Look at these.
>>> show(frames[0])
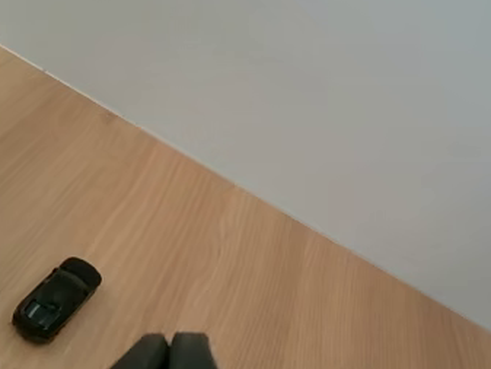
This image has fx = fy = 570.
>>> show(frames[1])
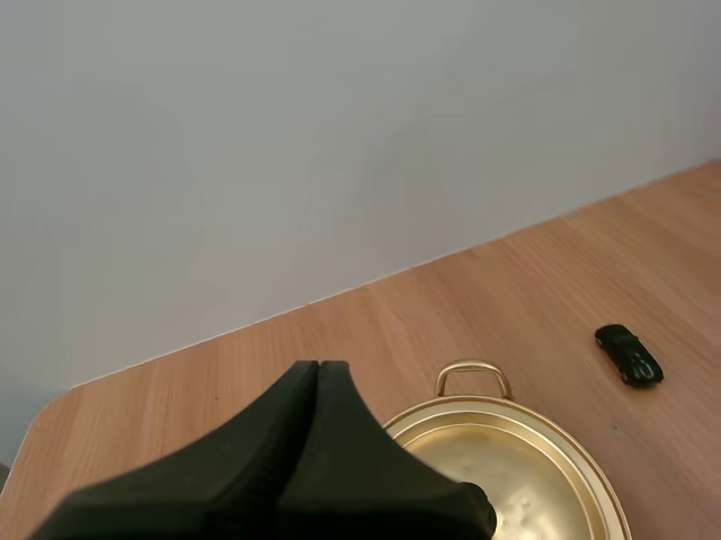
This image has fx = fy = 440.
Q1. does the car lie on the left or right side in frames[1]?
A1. right

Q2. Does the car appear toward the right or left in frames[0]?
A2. left

